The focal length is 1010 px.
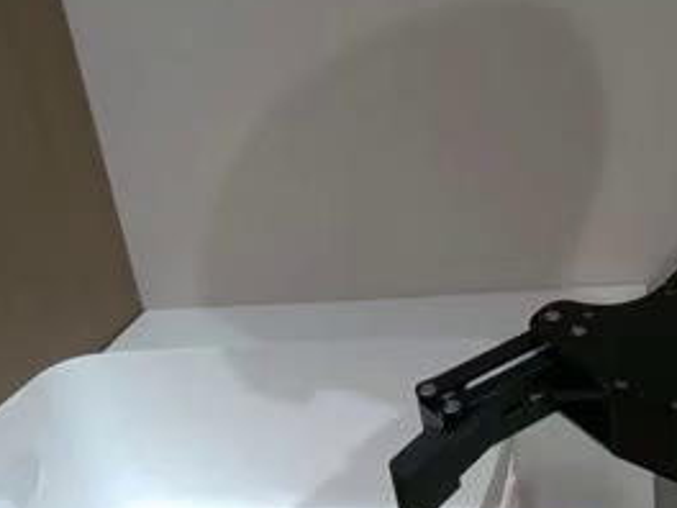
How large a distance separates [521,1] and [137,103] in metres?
0.36

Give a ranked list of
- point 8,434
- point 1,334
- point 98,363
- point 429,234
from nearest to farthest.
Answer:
point 8,434
point 98,363
point 1,334
point 429,234

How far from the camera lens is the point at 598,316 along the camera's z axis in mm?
272

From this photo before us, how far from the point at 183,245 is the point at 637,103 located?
1.433 ft

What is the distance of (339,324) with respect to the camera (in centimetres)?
92.2

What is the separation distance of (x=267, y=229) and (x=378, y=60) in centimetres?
19.2

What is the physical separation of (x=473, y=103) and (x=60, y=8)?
1.215ft

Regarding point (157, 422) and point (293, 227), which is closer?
point (157, 422)

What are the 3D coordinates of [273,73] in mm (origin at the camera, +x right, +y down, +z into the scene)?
(-55, -156, 891)

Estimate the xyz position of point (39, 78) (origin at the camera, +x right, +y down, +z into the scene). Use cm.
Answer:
(-24.8, -14.7, 88.0)

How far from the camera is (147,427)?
65.2 centimetres

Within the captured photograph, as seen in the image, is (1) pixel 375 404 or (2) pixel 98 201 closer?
(1) pixel 375 404

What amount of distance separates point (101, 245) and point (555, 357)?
742 millimetres

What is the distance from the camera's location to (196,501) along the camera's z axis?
660mm

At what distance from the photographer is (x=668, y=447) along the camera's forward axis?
0.802 feet

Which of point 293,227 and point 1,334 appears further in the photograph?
point 293,227

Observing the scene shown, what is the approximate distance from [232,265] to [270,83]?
0.18 meters

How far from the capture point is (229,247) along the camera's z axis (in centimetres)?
96.5

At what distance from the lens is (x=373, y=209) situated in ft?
3.01

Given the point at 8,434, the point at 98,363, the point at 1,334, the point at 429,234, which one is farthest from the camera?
the point at 429,234

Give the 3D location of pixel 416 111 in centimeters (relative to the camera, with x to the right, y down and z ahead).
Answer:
(6.9, -12.2, 87.4)

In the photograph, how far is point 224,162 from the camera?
0.94m

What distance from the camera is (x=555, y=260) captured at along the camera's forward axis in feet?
2.94
